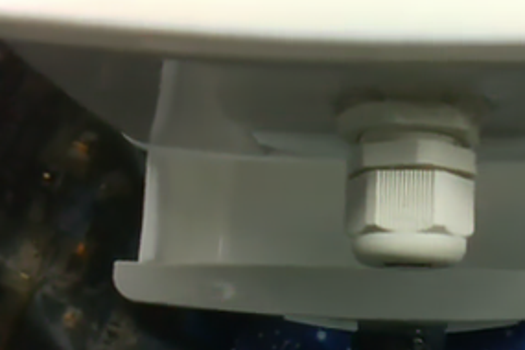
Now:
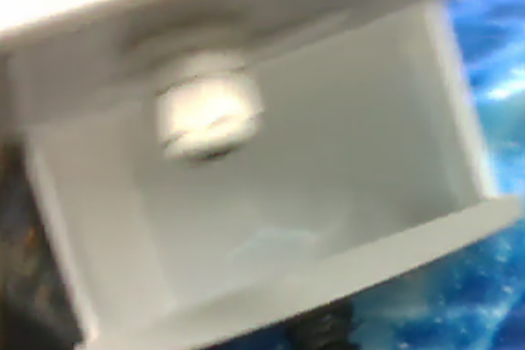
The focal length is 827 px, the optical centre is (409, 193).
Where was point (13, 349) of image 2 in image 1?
out of view
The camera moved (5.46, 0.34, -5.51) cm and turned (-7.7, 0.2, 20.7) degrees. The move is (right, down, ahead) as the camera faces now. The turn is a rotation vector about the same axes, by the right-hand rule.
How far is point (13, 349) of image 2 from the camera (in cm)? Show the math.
Match in image 1: out of view, so can't triangulate
Estimated depth ~ 39.8 cm
